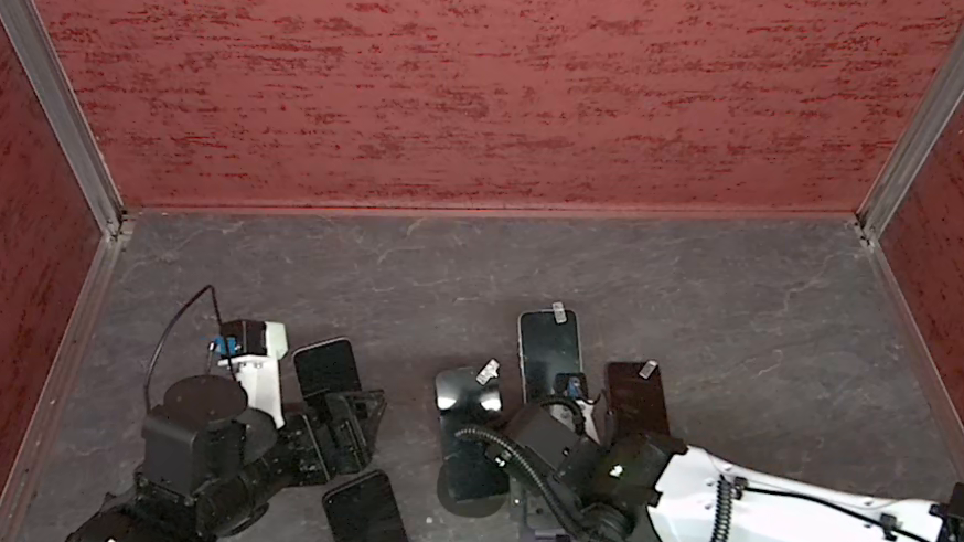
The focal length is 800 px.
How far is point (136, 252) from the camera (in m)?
1.20
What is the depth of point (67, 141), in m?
1.14
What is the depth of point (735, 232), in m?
1.22
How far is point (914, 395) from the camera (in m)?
1.04
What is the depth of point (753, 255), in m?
1.20
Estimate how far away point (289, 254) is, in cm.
118.7
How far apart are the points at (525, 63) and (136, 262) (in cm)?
63.2
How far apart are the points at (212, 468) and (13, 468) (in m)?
0.61
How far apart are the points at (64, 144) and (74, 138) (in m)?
0.02
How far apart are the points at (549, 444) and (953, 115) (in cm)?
81.9
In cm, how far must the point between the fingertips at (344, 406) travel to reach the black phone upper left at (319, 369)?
16.8
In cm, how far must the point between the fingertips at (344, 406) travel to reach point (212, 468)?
20.5
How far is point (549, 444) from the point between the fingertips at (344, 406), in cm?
20.5
